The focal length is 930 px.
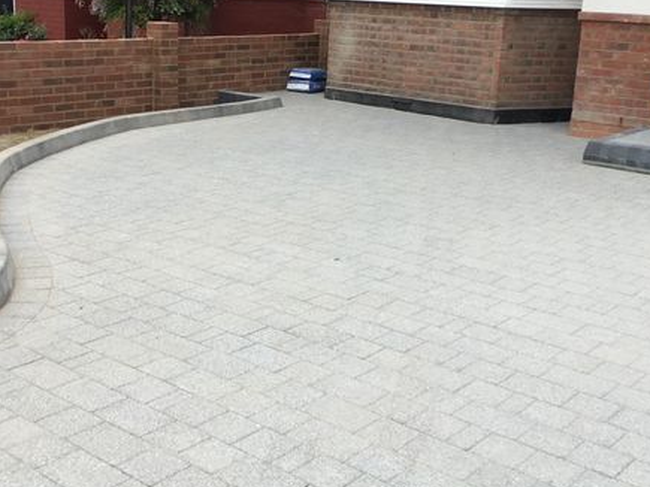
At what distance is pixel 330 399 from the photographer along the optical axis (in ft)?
12.7

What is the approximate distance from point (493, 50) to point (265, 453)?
8041 millimetres

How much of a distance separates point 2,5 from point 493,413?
15850 mm

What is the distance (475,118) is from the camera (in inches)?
430

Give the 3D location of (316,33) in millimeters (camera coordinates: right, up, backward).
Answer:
(-129, 3017, -13248)

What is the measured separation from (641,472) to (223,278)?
2.65m

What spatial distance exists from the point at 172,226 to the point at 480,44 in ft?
18.5

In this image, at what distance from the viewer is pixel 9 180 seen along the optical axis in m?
7.46

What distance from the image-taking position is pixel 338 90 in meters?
12.3

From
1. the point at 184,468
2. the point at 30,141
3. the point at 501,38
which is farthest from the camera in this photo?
the point at 501,38

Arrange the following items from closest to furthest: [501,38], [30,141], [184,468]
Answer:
[184,468] < [30,141] < [501,38]

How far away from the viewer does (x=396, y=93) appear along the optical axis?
11701 mm

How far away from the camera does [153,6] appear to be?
12488 mm

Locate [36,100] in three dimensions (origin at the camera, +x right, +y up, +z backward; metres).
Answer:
(-3.09, 1.53, -9.83)

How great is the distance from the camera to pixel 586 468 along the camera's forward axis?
341cm

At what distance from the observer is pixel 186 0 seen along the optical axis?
12.5 meters

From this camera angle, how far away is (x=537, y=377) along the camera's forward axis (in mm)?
4162

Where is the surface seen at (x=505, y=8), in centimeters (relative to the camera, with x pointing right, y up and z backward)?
(204, 266, -1046)

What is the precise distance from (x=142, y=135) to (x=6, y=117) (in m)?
1.45

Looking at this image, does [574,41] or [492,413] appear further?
[574,41]

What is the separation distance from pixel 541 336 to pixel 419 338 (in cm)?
62

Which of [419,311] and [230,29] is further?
[230,29]

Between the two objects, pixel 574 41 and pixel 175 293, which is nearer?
pixel 175 293
